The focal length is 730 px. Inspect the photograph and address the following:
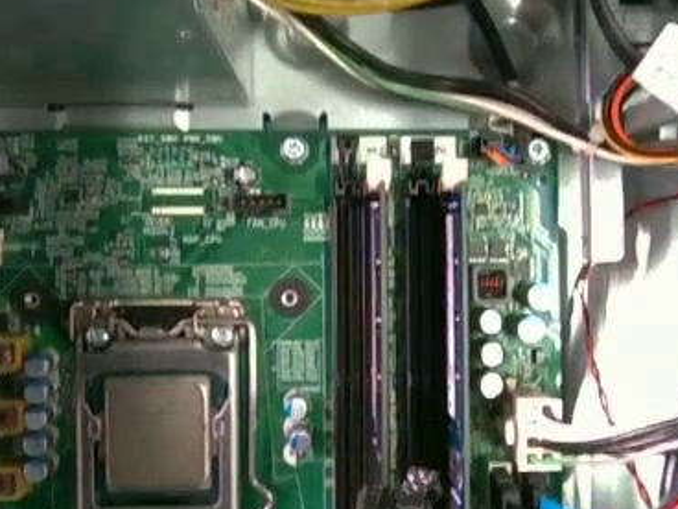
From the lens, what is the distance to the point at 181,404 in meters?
0.21

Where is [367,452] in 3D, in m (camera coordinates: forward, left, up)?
(0.215, -0.008, -0.058)

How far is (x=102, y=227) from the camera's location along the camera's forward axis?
0.709ft

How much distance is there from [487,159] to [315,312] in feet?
0.22

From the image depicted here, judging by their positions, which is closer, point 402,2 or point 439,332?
point 402,2

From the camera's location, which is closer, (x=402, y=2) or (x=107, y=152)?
(x=402, y=2)

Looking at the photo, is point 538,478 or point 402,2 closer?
point 402,2

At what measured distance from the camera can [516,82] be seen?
0.728 ft

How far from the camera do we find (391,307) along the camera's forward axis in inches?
8.43

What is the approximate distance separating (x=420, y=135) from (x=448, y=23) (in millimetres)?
40

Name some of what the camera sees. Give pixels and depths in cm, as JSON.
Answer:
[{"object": "motherboard", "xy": [223, 240], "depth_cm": 21.7}]

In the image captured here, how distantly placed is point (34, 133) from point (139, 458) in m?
0.10

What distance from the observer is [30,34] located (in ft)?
0.49

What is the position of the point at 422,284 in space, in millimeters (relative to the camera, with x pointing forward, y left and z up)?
(209, -24, -9)

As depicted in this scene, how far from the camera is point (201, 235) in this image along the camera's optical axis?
21.7 cm

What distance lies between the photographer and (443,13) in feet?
0.75

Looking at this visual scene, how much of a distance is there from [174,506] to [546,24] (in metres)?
0.18

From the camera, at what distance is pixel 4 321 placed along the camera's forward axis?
0.702 ft
